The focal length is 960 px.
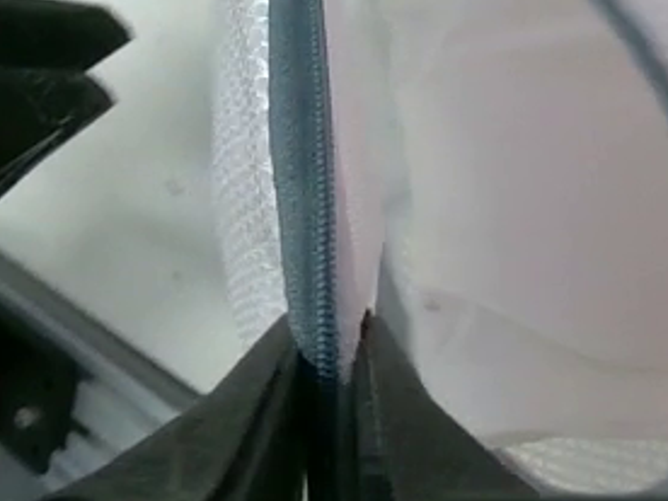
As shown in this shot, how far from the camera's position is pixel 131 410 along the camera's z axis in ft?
1.561

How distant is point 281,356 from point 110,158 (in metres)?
0.360

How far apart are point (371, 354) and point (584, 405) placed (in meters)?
0.181

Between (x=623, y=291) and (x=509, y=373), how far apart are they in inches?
1.68

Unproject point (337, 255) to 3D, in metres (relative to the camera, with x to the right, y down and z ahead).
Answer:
(0.001, 0.001, 0.132)

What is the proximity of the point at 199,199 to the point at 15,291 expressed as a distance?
15.4 cm

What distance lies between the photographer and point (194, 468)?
8.8cm

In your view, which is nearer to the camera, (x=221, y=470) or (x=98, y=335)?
(x=221, y=470)

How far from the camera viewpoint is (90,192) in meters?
0.479

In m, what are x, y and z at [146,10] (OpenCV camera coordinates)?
(-0.087, -0.111, 0.439)

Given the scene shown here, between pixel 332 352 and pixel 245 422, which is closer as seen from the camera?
pixel 245 422

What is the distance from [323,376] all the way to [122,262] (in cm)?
35.7

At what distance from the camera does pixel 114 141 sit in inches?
18.21

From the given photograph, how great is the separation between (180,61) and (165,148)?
0.134 ft

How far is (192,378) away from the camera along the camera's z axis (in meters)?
0.447

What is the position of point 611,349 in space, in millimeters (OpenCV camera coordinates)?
(82, 29, 279)

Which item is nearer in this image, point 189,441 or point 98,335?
point 189,441

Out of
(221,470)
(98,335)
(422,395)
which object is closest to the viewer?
(221,470)

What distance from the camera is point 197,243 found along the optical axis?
43.4 centimetres

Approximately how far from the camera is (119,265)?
0.470 meters

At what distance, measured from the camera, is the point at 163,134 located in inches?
17.35

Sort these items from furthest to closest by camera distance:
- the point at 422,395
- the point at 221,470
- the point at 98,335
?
1. the point at 98,335
2. the point at 422,395
3. the point at 221,470

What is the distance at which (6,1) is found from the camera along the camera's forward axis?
0.284 metres
